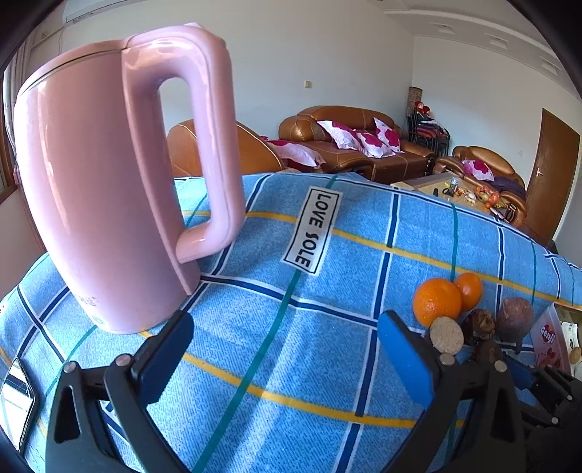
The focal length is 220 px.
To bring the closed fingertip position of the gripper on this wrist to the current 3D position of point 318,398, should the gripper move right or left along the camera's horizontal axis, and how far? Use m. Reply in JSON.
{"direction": "right", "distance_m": 0.022}

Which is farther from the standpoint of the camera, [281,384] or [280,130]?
[280,130]

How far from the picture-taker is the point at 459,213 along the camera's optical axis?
0.666 ft

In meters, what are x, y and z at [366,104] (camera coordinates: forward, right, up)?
(2.561, 1.186, 2.073)

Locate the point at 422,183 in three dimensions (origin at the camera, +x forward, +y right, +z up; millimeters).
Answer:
(1351, 1004, 477)

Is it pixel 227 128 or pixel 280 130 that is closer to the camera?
pixel 227 128

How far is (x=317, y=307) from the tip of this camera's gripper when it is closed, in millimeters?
52

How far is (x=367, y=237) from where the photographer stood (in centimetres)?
21.1

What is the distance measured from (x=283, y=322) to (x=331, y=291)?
51 millimetres

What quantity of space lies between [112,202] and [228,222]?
7.9 centimetres

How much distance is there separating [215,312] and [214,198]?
0.308 ft

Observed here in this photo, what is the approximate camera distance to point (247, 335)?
15.6 centimetres

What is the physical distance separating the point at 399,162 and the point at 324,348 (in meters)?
2.443

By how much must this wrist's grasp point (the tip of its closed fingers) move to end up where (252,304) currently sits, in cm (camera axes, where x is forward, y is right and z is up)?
(4.6, -2.5, -1.0)

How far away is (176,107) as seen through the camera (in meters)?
1.468

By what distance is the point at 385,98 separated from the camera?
2.672m

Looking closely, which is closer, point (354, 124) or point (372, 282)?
point (372, 282)

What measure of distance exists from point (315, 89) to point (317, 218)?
8.586ft

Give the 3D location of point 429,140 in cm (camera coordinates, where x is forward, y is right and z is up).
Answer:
(266.2, 229.1, 171.8)

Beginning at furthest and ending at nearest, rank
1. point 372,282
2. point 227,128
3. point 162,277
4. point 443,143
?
1. point 443,143
2. point 372,282
3. point 162,277
4. point 227,128

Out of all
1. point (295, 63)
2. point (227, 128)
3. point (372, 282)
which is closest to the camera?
point (227, 128)

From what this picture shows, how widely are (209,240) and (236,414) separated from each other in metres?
0.120

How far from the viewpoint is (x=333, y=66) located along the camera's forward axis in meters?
1.991

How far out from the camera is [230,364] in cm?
13.6

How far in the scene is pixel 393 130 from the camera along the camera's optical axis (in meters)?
2.460

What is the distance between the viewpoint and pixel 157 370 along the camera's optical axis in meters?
0.066

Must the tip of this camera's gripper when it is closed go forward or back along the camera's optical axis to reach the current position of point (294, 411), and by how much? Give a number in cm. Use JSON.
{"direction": "back", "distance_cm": 2.0}
